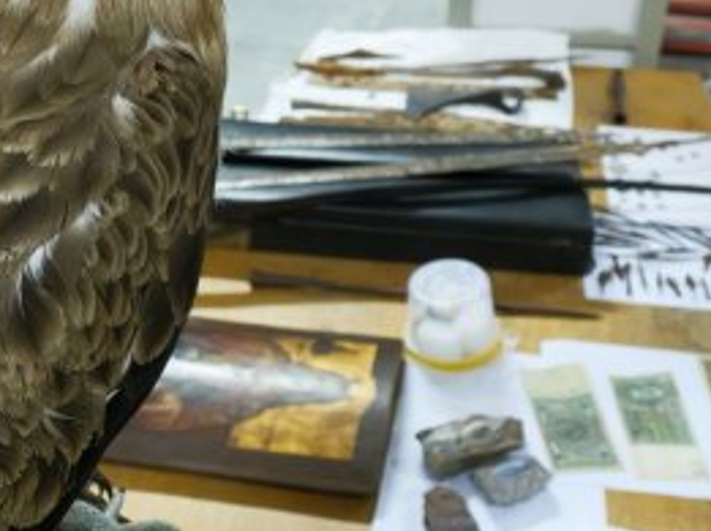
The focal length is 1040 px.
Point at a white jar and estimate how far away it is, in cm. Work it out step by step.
Pixel: (450, 317)
Edge pixels: (442, 260), (459, 368)
Size in the image = √((459 − 442)² + (368 − 260)²) = 109 px
Physical size ≈ 9.0 cm
Distance = focal length × physical size / size in the image = 1040 × 9.0 / 109 = 85.9 cm
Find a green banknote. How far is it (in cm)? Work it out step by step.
Pixel: (657, 428)
Edge pixels: (633, 377), (682, 477)
Size in the image = √((682 − 633)² + (477 − 377)²) = 111 px
Physical size ≈ 8.8 cm
Distance = focal length × physical size / size in the image = 1040 × 8.8 / 111 = 82.5 cm
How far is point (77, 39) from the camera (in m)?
0.583
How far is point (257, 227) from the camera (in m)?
0.989
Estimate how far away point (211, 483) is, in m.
0.759
